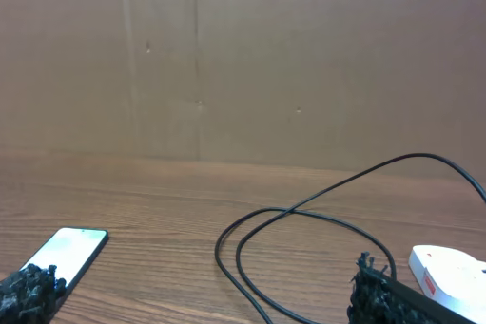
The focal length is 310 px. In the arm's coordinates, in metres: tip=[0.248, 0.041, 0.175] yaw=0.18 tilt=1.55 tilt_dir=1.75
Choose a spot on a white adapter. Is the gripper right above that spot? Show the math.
White adapter: at (451, 275)
Going straight down, the gripper lands: below the image
Offset right in the image: about 0.218 m
Offset up in the image: about 0.137 m
Image right, in the arm's axes = (cos(yaw), sin(yaw)) = (cos(0.18), sin(0.18)) = (0.984, 0.179)
Image up, in the arm's axes = (-sin(yaw), cos(yaw)) = (-0.179, 0.984)
Move = offset right * image right + offset up * image up = 0.218 * (0.984, 0.179) + 0.137 * (-0.179, 0.984) = (0.190, 0.174) m
New position = tip + move = (0.248, 0.041) + (0.190, 0.174) = (0.438, 0.215) m
Distance to move = sqrt(0.190^2 + 0.174^2) = 0.258 m
Lined up (within 0.02 m)? 0.258 >= 0.02, so no
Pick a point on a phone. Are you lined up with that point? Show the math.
Phone: at (70, 250)
Going straight down, the gripper lands: below the image
Offset right in the image: about -0.177 m
Offset up in the image: about 0.236 m
Image right, in the arm's axes = (cos(yaw), sin(yaw)) = (cos(0.18), sin(0.18)) = (0.984, 0.179)
Image up, in the arm's axes = (-sin(yaw), cos(yaw)) = (-0.179, 0.984)
Move = offset right * image right + offset up * image up = -0.177 * (0.984, 0.179) + 0.236 * (-0.179, 0.984) = (-0.216, 0.201) m
New position = tip + move = (0.248, 0.041) + (-0.216, 0.201) = (0.032, 0.242) m
Distance to move = sqrt((-0.216)^2 + 0.201^2) = 0.295 m
Lined up (within 0.02 m)? 0.295 >= 0.02, so no
